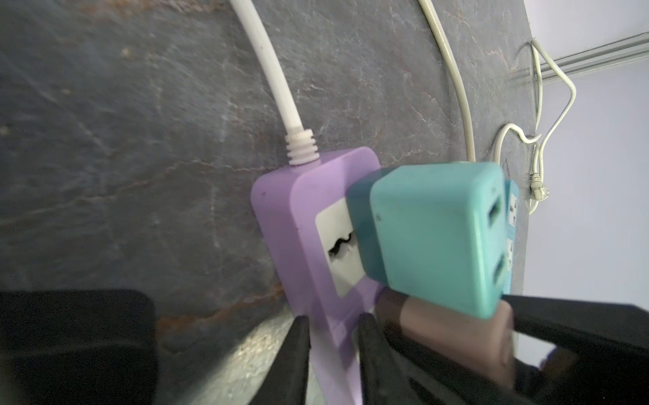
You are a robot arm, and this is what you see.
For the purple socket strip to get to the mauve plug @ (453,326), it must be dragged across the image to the right.
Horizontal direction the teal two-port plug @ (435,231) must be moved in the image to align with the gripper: left.
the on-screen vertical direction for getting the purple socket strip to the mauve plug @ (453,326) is down
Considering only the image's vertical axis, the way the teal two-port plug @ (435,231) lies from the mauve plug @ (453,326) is up.
